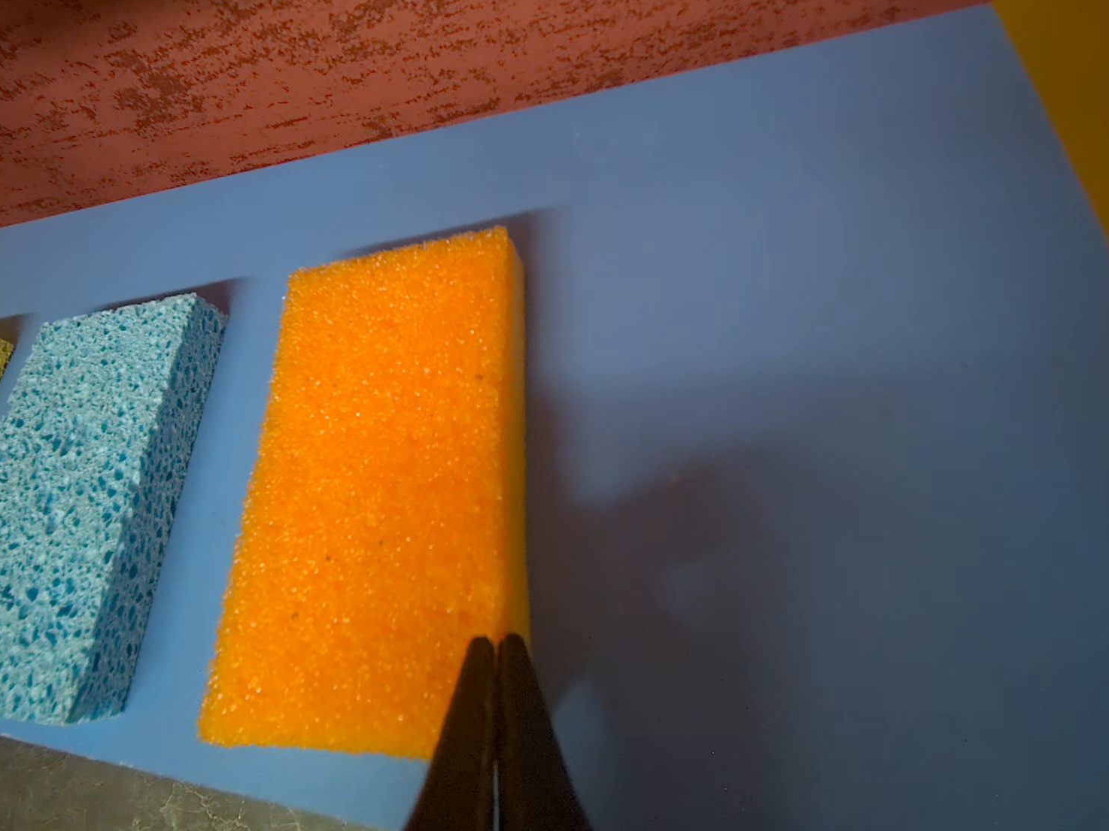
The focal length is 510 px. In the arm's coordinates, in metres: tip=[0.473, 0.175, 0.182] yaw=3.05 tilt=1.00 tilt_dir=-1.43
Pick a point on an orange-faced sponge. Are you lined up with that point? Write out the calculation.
Orange-faced sponge: pixel (386, 488)
Going straight down, the gripper lands at: (517, 668)
Offset right in the image ≈ -0.021 m
Offset up in the image ≈ 0.033 m
Image right, in the arm's axes = (cos(yaw), sin(yaw)) = (cos(3.05), sin(3.05)) = (-0.996, 0.091)
Image up, in the arm's axes = (-sin(yaw), cos(yaw)) = (-0.091, -0.996)
Move = offset right · image right + offset up · image up = -0.021 · (-0.996, 0.091) + 0.033 · (-0.091, -0.996) = (0.018, -0.035) m
Goal = tip + move = (0.473, 0.175) + (0.018, -0.035) = (0.491, 0.140) m
Distance to move = √(0.018² + (-0.035)²) = 0.039 m
Lined up (within 0.02 m)? 0.039 ≥ 0.02, so no
